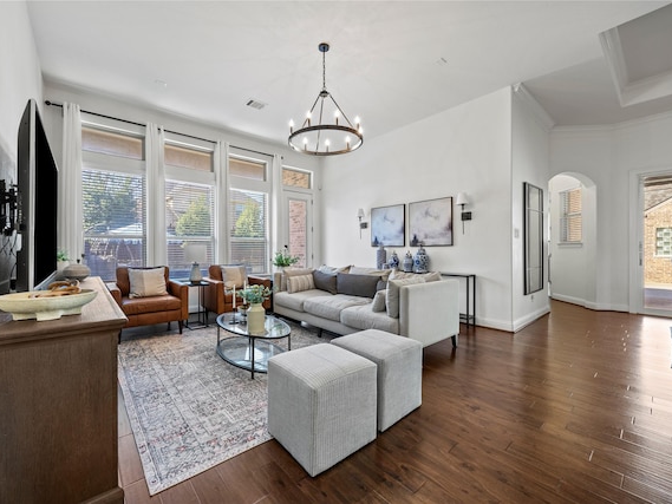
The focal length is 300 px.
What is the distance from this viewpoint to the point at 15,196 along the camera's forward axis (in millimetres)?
1697

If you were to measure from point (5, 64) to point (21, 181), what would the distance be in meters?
1.37

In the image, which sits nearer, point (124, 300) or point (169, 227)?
point (124, 300)

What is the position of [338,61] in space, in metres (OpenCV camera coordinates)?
(0.02, -2.23, 3.57)

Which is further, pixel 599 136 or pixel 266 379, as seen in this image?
pixel 599 136

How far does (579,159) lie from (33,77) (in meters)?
8.22

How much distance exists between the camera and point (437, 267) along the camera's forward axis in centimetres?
508

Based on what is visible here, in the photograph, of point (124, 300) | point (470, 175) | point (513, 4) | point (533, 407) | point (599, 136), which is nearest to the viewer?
point (533, 407)

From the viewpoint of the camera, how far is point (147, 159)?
4717mm

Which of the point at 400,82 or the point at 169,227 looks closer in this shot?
the point at 400,82

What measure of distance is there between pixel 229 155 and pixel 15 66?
3.50 metres

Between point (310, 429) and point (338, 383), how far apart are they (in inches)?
10.2

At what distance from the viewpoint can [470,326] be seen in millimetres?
4597

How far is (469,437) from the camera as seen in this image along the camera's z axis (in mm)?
1895

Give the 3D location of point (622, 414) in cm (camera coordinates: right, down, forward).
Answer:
(200, 114, 218)

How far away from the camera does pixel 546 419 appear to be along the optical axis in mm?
2108

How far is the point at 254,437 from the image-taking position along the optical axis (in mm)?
1858

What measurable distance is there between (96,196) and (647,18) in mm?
7083

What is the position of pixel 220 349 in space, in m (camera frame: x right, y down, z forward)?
(-1.24, 1.05, 3.23)

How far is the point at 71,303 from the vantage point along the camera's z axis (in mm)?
1251

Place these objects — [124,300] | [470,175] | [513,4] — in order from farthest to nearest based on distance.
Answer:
[470,175]
[124,300]
[513,4]

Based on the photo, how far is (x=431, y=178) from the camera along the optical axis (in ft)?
16.8

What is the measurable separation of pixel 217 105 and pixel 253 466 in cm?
478
